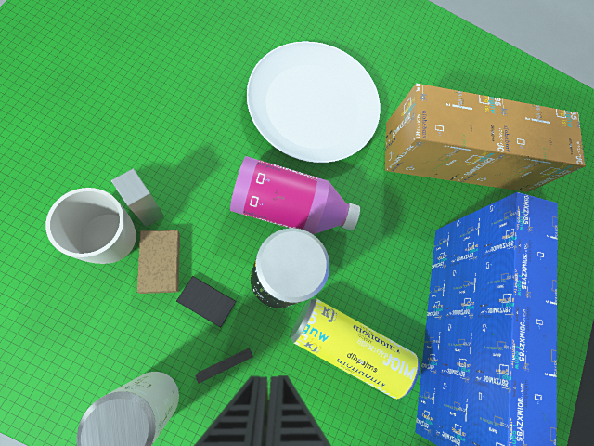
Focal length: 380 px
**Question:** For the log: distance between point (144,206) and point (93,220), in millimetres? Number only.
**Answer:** 86

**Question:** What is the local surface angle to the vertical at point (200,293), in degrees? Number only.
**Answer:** 90

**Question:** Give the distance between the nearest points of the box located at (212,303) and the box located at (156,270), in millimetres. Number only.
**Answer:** 4

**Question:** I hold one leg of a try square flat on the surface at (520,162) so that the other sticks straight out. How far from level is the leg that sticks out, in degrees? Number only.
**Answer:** 0

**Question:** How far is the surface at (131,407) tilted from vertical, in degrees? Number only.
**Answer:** 89

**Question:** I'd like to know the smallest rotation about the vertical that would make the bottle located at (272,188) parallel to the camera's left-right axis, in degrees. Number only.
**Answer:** 14

